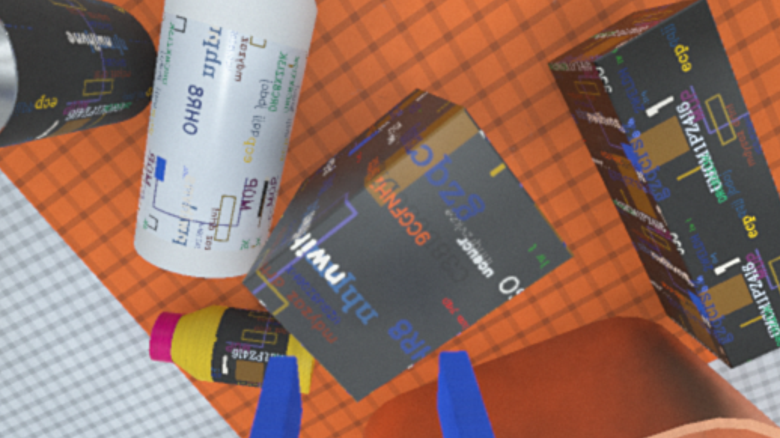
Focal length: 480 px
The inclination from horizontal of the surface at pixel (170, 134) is 25°.
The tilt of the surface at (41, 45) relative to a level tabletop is 90°.
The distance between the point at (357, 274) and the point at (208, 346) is 16.2 centimetres.
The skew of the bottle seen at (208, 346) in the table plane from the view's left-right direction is 8°.
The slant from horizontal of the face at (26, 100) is 90°.
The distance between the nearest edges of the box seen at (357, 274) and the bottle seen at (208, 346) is 4.7 centimetres.
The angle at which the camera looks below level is 72°.
